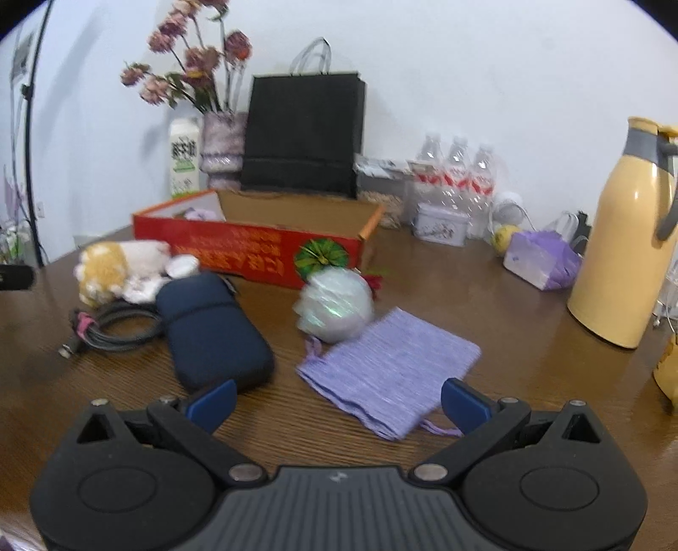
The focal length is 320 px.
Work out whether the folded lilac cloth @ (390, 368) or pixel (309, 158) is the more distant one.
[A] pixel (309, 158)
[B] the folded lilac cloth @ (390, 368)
[A]
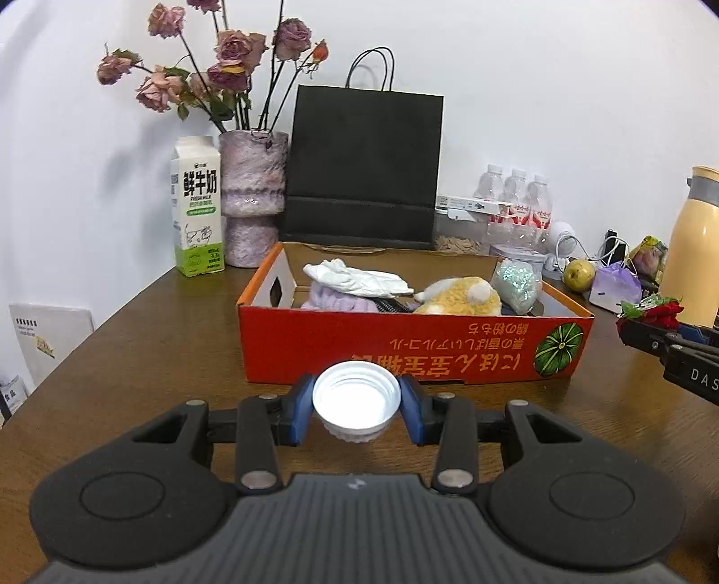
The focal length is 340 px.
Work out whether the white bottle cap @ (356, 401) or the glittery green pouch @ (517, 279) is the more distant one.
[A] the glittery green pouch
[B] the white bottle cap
[A]
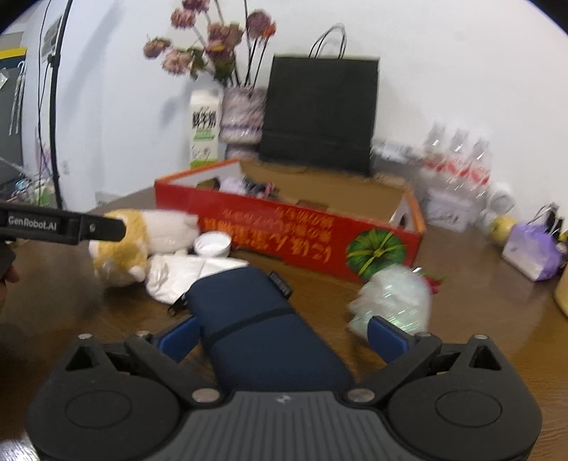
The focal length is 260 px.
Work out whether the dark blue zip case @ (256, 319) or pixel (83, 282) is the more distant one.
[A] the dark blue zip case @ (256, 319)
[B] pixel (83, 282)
[B]
